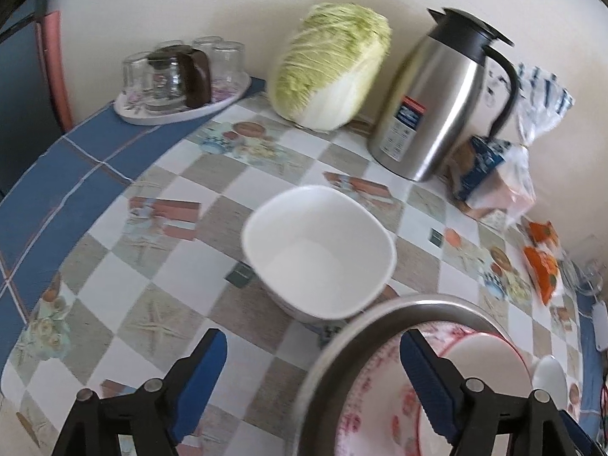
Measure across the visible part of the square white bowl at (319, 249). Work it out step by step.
Real size ≈ 11.2 cm
Edge pixels: (266, 201), (370, 304)
Apparent size = √((370 - 266)² + (304 - 201)²) = 146 px
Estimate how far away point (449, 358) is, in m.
0.135
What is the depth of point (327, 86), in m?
0.281
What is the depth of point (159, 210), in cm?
24.8
